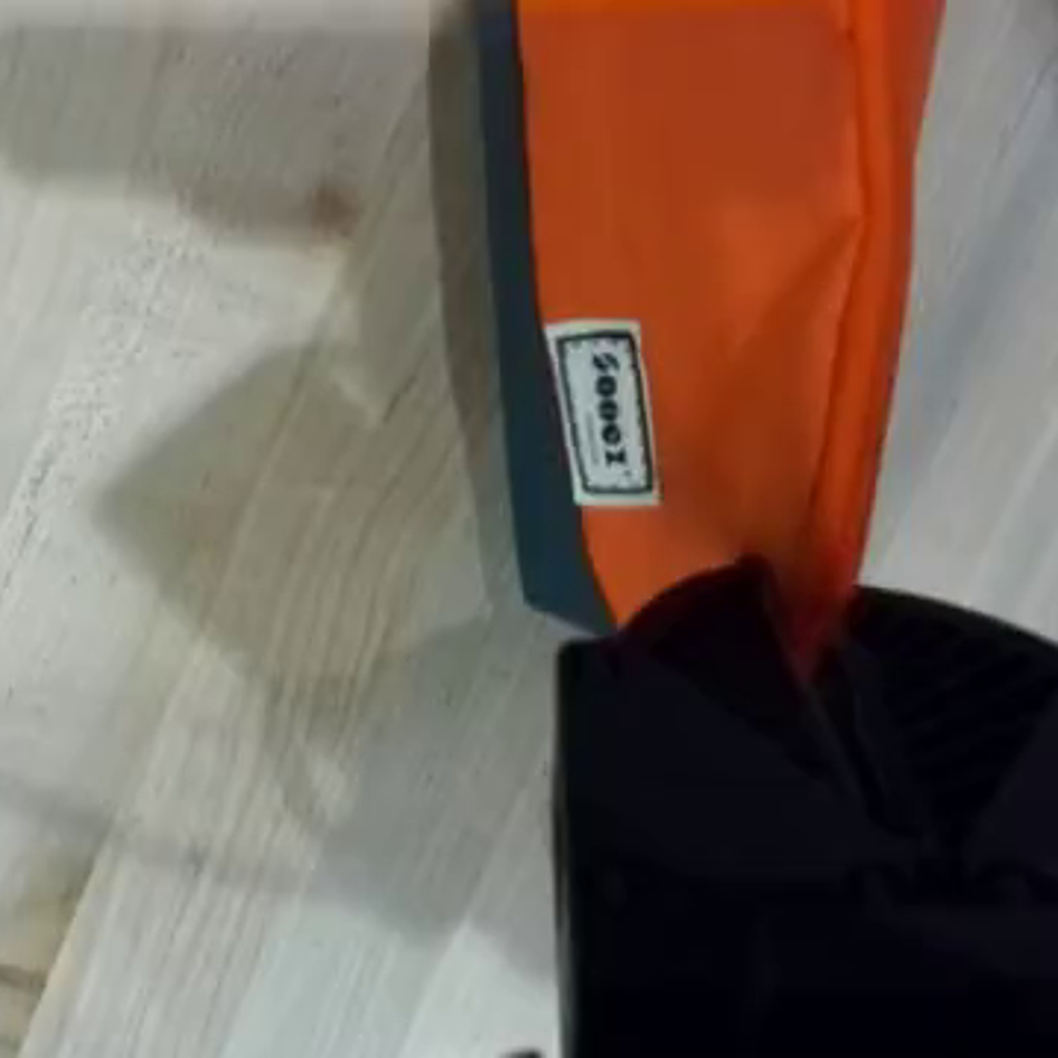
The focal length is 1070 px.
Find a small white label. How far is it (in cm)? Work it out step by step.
Position in the image: (595, 351)
Endpoints: (591, 321), (616, 505)
Size in pixels = √((616 - 591)² + (505 - 321)²) = 186 px
Real size ≈ 3.6 cm
Distance from the camera = focal length × real size / size in pixels = 1070 × 3.6 / 186 = 20.7 cm
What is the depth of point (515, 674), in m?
0.272
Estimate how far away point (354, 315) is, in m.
0.244
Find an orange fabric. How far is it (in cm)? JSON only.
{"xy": [727, 113], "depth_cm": 19.0}
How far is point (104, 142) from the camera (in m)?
0.225
